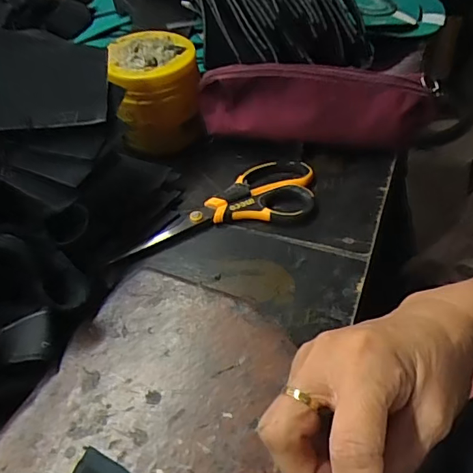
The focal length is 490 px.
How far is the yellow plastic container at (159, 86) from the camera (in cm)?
50.4
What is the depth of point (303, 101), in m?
0.460
